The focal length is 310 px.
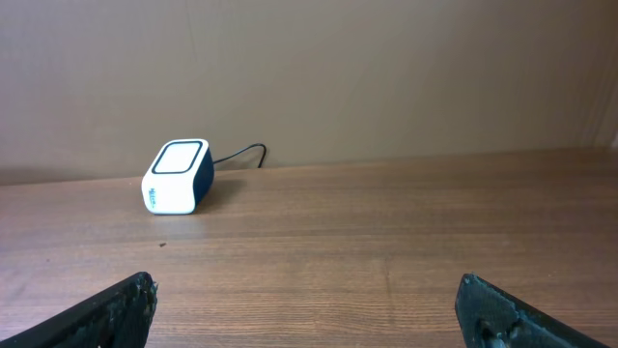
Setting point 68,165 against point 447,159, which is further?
point 68,165

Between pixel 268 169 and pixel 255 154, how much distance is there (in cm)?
4.4

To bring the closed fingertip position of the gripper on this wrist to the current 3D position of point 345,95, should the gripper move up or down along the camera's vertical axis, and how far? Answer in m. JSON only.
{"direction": "up", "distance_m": 0.180}

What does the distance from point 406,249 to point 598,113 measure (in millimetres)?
504

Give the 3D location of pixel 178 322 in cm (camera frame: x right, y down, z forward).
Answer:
(-13.0, 15.2, 31.6)

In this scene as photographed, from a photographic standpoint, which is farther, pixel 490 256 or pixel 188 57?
pixel 188 57

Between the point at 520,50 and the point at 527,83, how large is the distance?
0.062 m

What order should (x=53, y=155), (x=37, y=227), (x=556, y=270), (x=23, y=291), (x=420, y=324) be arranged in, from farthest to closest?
(x=53, y=155), (x=37, y=227), (x=23, y=291), (x=556, y=270), (x=420, y=324)

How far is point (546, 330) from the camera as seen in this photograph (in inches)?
2.43

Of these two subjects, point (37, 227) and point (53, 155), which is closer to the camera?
point (37, 227)

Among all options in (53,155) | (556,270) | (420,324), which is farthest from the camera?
(53,155)

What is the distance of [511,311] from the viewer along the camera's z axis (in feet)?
0.233

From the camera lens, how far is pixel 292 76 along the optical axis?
0.575 meters

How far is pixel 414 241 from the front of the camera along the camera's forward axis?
40.0 centimetres

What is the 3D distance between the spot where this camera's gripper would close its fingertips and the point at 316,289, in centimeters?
26.3

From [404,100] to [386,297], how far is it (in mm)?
384

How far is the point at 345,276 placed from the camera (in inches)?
13.95

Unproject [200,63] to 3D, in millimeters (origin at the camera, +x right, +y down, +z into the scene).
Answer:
(-193, -201, 571)

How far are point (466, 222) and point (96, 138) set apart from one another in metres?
0.707

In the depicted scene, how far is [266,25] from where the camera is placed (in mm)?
539

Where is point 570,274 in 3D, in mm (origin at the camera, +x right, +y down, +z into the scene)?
(281, 108, 330)

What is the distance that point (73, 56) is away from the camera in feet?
1.894

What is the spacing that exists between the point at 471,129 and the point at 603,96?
0.229 m

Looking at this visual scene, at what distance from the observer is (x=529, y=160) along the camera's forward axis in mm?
574

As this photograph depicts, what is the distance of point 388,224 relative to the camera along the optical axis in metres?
0.435

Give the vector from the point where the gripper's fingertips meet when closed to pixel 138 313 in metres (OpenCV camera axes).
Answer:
(-0.046, 0.004, -0.009)

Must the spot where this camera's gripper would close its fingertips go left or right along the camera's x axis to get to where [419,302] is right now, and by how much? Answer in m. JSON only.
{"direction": "right", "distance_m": 0.114}
